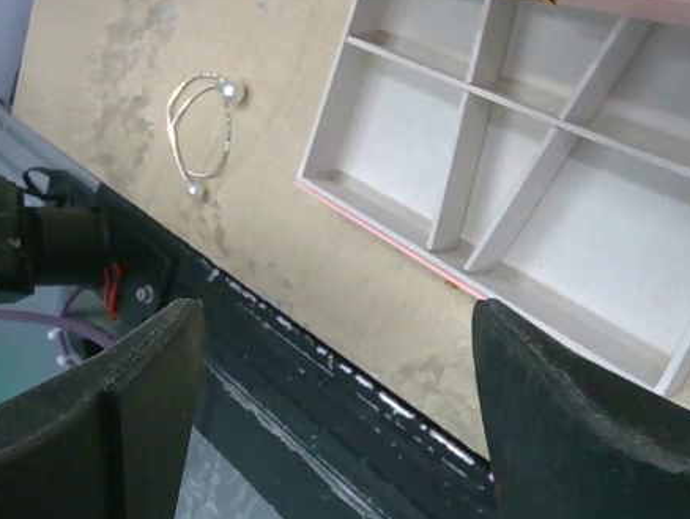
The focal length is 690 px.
**In this wrist-cam shot, is the drawer at (x=404, y=122) on the left or the right side of the fingers?**
Right.

**Tool tip moves 0.4 meters along its heading. Still short of the drawer at (x=404, y=122) afterwards?**
no

